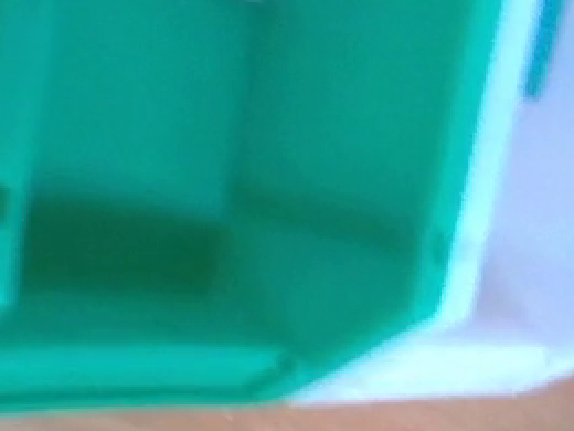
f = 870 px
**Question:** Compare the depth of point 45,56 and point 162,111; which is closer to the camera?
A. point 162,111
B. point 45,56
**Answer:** B

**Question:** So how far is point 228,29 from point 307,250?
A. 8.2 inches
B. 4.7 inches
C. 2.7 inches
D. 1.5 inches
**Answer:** C

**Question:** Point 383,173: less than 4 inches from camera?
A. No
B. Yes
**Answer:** A

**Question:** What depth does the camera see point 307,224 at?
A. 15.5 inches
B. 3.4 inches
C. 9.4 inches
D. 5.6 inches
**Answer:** C

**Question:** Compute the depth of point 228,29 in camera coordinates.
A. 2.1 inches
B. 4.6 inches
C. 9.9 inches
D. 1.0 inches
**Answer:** C

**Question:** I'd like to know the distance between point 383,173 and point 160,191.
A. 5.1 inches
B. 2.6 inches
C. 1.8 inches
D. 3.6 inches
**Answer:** B

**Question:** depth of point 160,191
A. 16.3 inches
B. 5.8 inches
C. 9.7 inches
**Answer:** C

